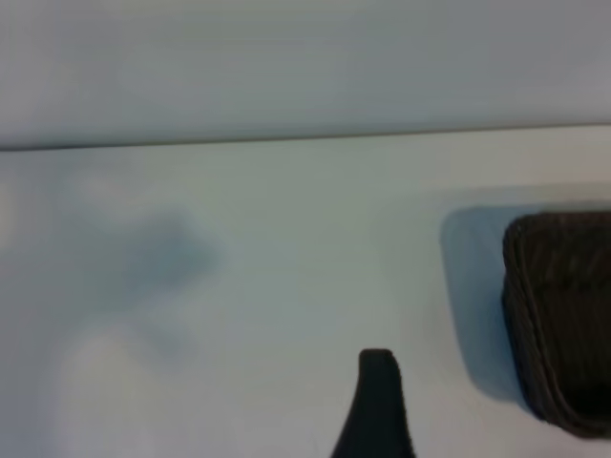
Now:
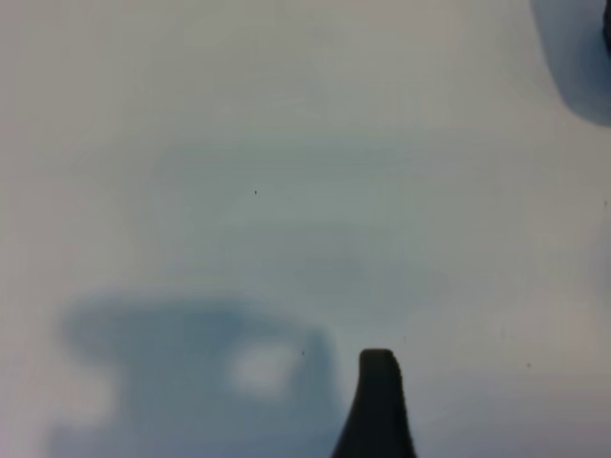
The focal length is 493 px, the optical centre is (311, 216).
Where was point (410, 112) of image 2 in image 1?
[342, 379]
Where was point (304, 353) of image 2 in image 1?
out of view
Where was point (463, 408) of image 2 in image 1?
out of view
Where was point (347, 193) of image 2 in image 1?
out of view
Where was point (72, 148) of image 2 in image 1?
[65, 440]
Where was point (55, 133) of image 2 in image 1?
[49, 425]
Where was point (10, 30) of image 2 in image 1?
out of view
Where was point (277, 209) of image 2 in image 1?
out of view
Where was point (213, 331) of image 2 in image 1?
out of view
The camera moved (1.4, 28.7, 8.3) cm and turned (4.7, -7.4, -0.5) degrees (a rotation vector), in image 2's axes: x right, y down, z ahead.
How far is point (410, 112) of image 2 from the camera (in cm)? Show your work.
Same point in image 1: (342, 379)
Lens distortion: small
Corrected for the turn = (342, 379) rotated by (-4.7, 7.4, 0.5) degrees = (407, 429)
Shift in y = 429 − 112 = 317 px
Pixels from centre = 429 − 216 = 213 px
Depth = (focal length × move down − pixels from centre × move ahead) ÷ shift = (493 × 28.7 − 213 × 8.3) ÷ 317 = (14149.1 − 1767.9) ÷ 317 = 12381.2 ÷ 317 = 39.1 cm
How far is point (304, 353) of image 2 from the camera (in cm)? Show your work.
Same point in image 1: out of view, so can't triangulate
Depth ≈ 30.5 cm
